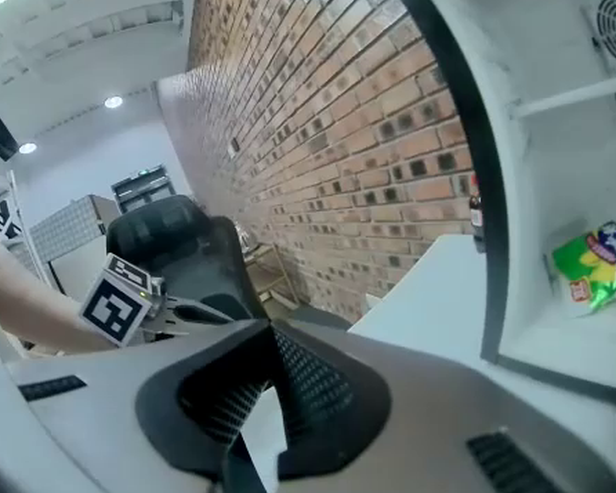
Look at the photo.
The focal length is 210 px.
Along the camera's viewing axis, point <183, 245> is 62.5 cm out.
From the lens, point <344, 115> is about 58.0 cm away.
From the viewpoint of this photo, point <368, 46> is 39.2 cm away.
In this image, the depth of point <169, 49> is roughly 105.8 cm.
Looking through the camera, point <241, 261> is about 74.1 cm away.
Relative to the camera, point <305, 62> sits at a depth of 54.7 cm.
